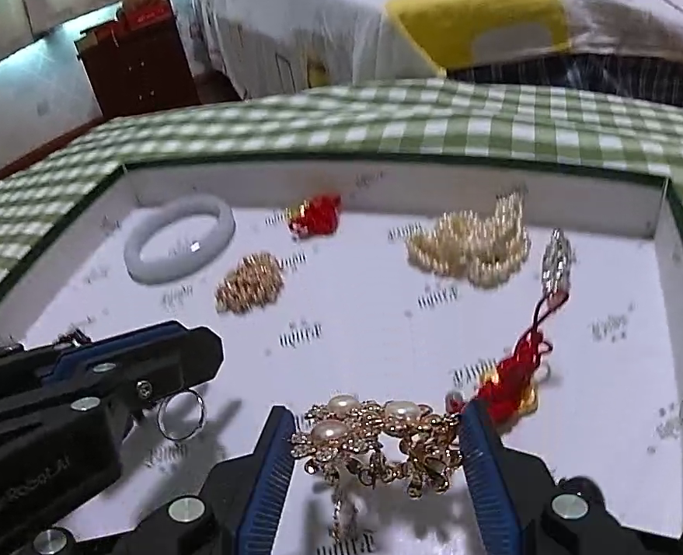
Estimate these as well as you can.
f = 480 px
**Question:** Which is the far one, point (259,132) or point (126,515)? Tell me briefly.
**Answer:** Probably point (259,132).

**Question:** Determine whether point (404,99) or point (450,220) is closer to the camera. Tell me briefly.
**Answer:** Looks like point (450,220).

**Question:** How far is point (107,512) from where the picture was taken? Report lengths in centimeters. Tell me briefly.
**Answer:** Maybe 14.7 centimetres.

